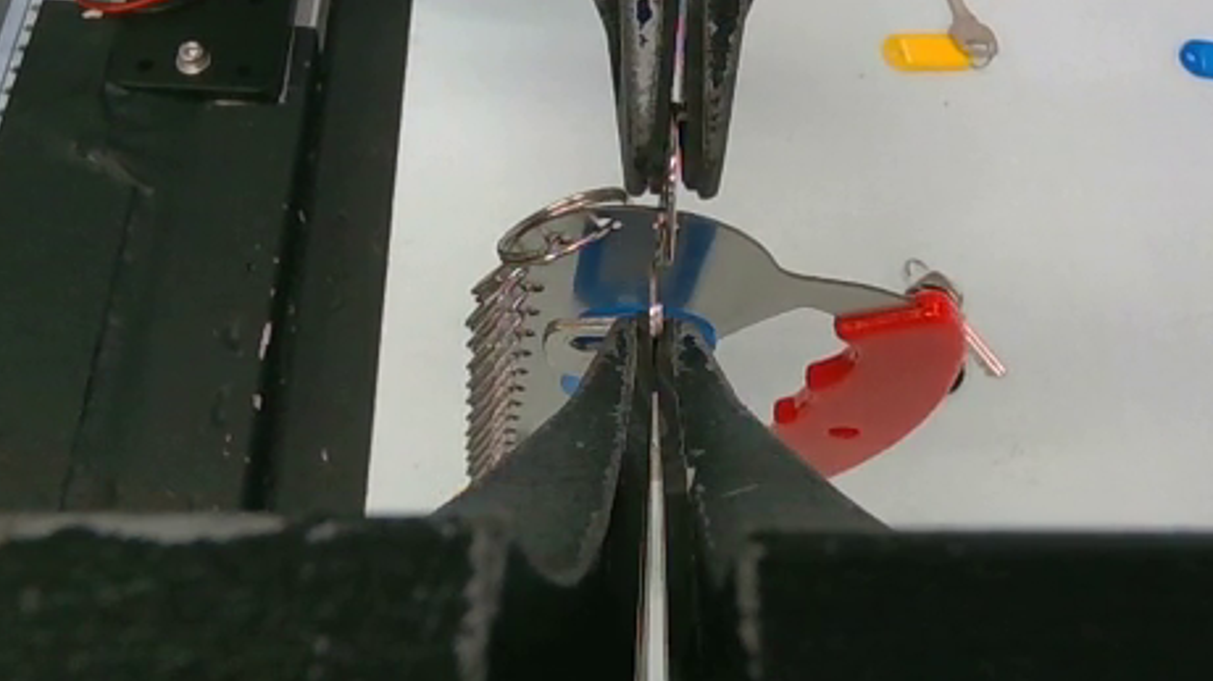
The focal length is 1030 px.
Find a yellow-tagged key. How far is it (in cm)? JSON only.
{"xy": [919, 53], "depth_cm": 50.8}
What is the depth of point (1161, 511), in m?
0.412
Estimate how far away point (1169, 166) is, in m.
0.499
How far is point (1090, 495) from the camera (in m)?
0.411
